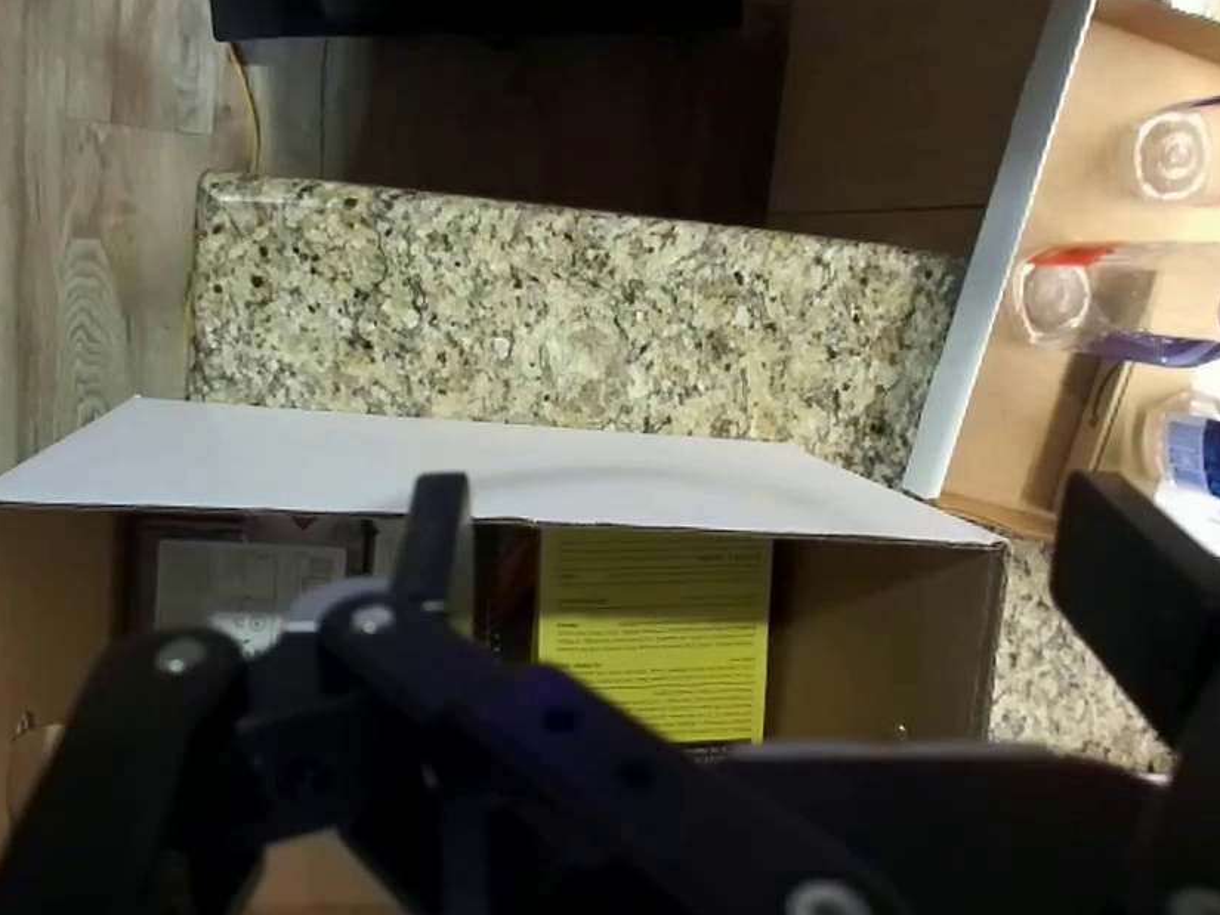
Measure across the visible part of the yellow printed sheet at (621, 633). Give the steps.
True span: about 14.7 cm
Edge pixels: (535, 629), (768, 642)
Span in pixels = sqrt((768 - 535)^2 + (642 - 629)^2) = 233 px
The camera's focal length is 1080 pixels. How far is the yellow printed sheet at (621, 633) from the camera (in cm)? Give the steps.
Depth = focal length * true span / span in pixels = 1080 * 14.7 / 233 = 68.1 cm
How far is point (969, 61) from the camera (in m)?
0.929
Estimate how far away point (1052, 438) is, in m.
0.706
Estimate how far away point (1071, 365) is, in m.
0.702
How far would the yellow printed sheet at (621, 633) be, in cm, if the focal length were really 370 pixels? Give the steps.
Depth = focal length * true span / span in pixels = 370 * 14.7 / 233 = 23.3 cm
